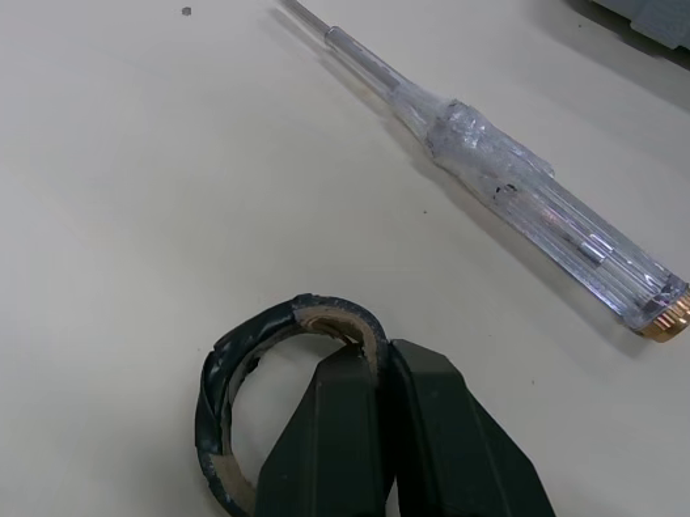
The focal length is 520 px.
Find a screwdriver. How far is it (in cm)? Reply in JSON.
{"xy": [512, 182], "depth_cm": 11.4}
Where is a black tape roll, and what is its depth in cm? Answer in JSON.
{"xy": [334, 317], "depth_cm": 9.6}
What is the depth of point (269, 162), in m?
0.124
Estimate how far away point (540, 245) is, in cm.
11.4
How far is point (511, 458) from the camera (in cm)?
6.6
